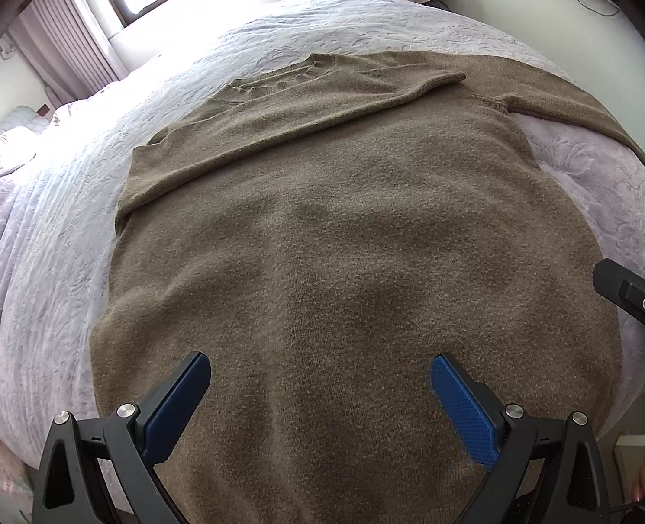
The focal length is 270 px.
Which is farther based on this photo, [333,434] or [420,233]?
[420,233]

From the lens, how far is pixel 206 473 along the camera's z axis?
0.11m

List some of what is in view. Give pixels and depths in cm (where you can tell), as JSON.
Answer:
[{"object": "brown knit sweater", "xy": [339, 240], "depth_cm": 14.9}, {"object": "lilac bedspread", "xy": [45, 249]}]

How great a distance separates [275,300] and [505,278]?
13.0 cm

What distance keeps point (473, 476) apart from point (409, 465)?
37 mm

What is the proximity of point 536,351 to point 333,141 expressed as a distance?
0.21m

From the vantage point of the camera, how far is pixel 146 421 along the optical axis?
0.181 feet

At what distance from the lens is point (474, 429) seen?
0.06 metres

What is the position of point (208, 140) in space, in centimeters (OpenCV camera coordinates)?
(-12.6, -13.6, 25.6)

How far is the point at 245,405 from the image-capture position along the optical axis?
0.12 metres

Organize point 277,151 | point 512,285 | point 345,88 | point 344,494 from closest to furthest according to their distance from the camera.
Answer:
point 344,494
point 512,285
point 277,151
point 345,88

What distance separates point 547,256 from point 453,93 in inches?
7.65

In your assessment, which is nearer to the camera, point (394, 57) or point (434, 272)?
point (434, 272)

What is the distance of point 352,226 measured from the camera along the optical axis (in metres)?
0.15

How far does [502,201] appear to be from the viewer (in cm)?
14.6

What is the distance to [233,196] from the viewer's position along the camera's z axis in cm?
18.6

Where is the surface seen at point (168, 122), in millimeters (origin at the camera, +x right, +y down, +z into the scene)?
(-250, -232, 342)

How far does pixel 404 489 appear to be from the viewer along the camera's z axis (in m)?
0.09
